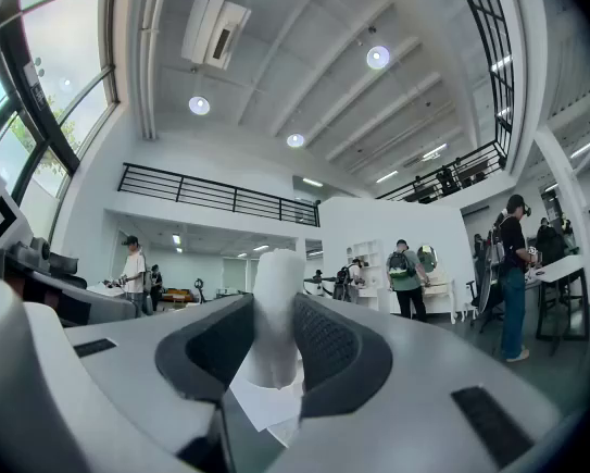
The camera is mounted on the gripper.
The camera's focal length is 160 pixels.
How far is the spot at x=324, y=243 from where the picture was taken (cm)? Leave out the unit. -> 549.7
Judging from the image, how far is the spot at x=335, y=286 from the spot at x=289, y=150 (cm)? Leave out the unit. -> 519.6
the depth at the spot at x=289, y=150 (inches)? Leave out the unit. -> 235.6
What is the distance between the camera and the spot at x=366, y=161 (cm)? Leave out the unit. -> 689.0
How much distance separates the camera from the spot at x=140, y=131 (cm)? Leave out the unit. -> 281.9
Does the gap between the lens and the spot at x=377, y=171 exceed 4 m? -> yes
